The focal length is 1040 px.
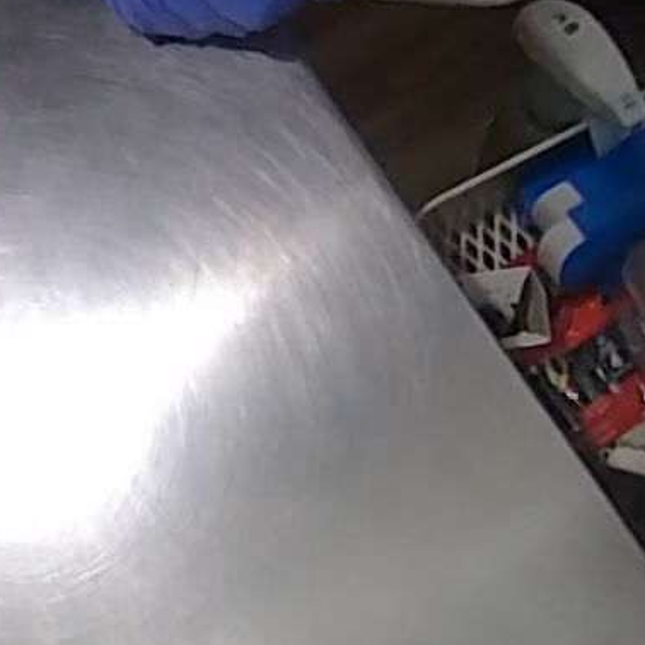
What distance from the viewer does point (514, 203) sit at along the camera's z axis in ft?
1.94

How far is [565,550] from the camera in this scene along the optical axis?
37.7 cm

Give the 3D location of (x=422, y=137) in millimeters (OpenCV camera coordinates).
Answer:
(58, -107, 607)

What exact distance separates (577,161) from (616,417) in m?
0.14

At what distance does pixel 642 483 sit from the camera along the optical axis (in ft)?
1.69

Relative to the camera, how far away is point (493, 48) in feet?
1.97

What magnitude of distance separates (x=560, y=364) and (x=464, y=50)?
0.19 m

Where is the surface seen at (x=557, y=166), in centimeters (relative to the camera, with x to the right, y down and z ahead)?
(12.6, -8.4, 56.9)

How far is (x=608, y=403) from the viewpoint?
57.2 centimetres

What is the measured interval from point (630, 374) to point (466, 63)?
0.20 metres

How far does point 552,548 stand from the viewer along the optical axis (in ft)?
1.24

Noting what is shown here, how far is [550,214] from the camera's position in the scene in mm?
533

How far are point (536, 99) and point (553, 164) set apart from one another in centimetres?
3.9

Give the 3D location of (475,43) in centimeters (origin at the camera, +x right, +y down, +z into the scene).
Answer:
(8.8, -16.0, 60.4)

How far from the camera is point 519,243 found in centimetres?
59.2

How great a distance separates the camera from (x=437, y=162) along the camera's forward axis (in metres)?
0.60
